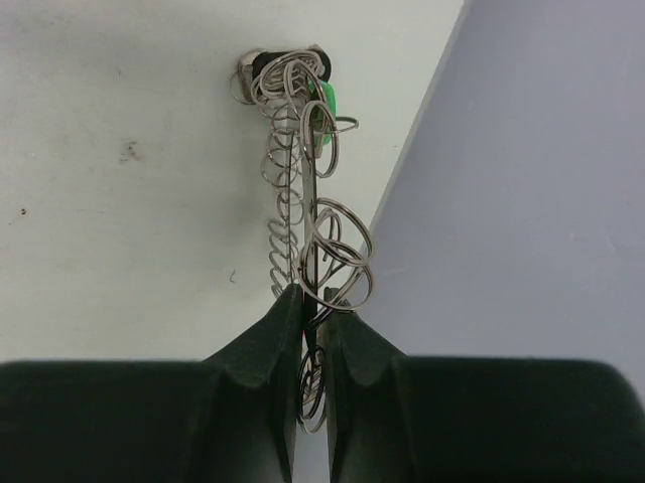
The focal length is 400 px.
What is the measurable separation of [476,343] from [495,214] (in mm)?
100

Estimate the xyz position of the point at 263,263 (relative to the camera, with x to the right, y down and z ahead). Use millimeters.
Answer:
(-38, 15, 266)

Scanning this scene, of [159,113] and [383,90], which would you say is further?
[383,90]

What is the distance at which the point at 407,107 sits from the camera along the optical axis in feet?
0.916

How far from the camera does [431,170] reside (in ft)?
1.094

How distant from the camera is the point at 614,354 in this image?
24.2 cm

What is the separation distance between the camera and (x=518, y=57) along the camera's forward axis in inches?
11.28

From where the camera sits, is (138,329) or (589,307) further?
(589,307)

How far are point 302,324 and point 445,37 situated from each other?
24.4cm

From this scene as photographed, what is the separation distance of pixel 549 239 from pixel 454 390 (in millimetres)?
279

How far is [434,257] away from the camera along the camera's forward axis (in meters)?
0.333

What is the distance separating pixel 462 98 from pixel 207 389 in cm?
33.0

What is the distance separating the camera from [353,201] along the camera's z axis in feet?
0.954

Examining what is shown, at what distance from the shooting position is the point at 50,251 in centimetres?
18.2

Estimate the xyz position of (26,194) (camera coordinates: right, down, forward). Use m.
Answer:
(-0.124, -0.019, 0.165)

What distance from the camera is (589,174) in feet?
0.832

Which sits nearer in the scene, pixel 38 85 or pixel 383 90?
pixel 38 85

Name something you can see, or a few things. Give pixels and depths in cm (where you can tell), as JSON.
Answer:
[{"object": "green-headed key", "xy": [331, 101]}, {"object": "keyring", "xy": [303, 206]}, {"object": "grey side wall", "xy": [524, 171], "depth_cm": 28.2}]
